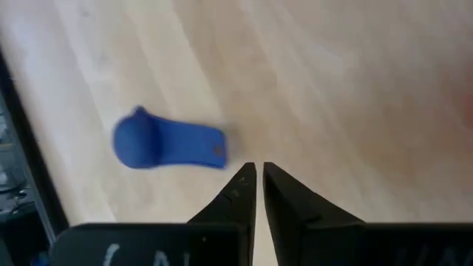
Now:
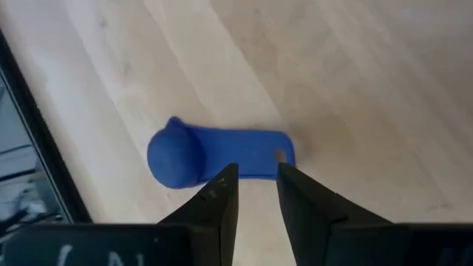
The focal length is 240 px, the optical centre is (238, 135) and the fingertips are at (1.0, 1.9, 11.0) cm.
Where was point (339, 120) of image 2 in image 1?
[262, 124]
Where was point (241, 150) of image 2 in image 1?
[191, 141]
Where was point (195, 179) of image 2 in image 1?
[151, 162]
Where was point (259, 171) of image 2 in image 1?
[204, 159]
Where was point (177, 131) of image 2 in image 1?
[142, 119]
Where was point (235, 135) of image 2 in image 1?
[185, 128]
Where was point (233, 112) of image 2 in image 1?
[186, 108]
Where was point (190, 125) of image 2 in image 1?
[152, 115]
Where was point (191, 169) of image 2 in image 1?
[150, 154]
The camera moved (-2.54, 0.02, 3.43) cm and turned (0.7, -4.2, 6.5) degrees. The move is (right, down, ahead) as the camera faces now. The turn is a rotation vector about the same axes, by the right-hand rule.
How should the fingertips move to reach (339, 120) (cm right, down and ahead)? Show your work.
Match in image 1: (262, 124)
Lens distortion: small
Without the rotation = (262, 124) rotated by (-0.7, 4.2, -6.5) degrees = (279, 123)
Shift in x = 279 - 339 = -60 px
Pixels from centre = 279 - 238 = 41 px
Depth = (focal length * move right - pixels from centre * move ahead) / shift = (240 * (-2.54) - 41 * 3.43) / (-60) = (-609.6 - 140.63) / (-60) = -750.23 / (-60) = 12.5 cm
Right of the camera = (x - centre x) * depth / focal length = (339 - 238) * 12.5 / 240 = 5.3 cm
Down from the camera = (y - centre y) * depth / focal length = (120 - 135) * 12.5 / 240 = -0.8 cm
From the fingertips = (right, down, depth) - fingertips = (5.3, -0.8, 12.5) - (1.0, 1.9, 11.0) = (4.3, -2.7, 1.5) cm
If I closed now, would that point be between the fingertips? no
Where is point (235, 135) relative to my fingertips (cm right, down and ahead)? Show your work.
Match in image 1: (185, 128)
Lens distortion: small
Without the rotation = (185, 128) rotated by (-0.7, 4.2, -6.5) degrees = (203, 136)
Shift in x = 203 - 235 = -32 px
Pixels from centre = 203 - 238 = -35 px
Depth = (focal length * move right - pixels from centre * move ahead) / shift = (240 * (-2.54) - (-35) * 3.43) / (-32) = (-609.6 - (-120.05)) / (-32) = -489.55 / (-32) = 15.3 cm
Right of the camera = (x - centre x) * depth / focal length = (235 - 238) * 15.3 / 240 = -0.2 cm
Down from the camera = (y - centre y) * depth / focal length = (135 - 135) * 15.3 / 240 = 0.0 cm
From the fingertips = (right, down, depth) - fingertips = (-0.2, 0.0, 15.3) - (1.0, 1.9, 11.0) = (-1.2, -1.9, 4.3) cm
If I closed now, would that point be between the fingertips? no
